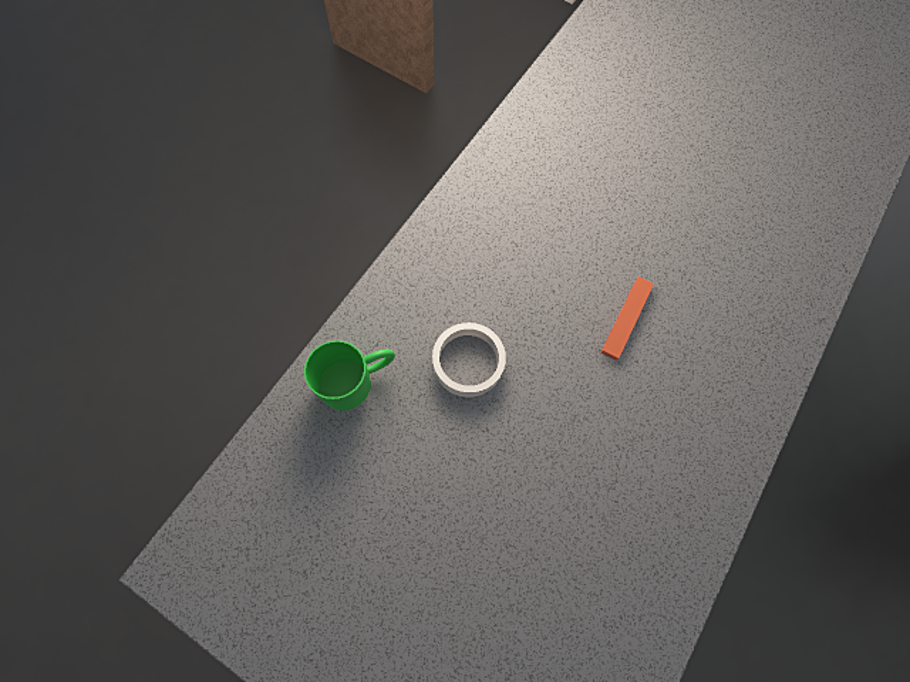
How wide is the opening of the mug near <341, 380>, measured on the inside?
About 67 millimeters.
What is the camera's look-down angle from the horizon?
About 70°.
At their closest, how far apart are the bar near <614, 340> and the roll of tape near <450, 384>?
About 130 millimeters.
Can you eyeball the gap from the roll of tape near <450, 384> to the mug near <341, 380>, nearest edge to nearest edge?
About 47 millimeters.
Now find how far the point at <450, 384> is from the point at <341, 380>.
About 139 millimeters.
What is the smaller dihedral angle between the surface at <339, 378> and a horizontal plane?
About 0°.
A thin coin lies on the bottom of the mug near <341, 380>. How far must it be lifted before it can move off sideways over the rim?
About 65 millimeters.
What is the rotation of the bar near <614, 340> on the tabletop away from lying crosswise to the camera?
About 61°.
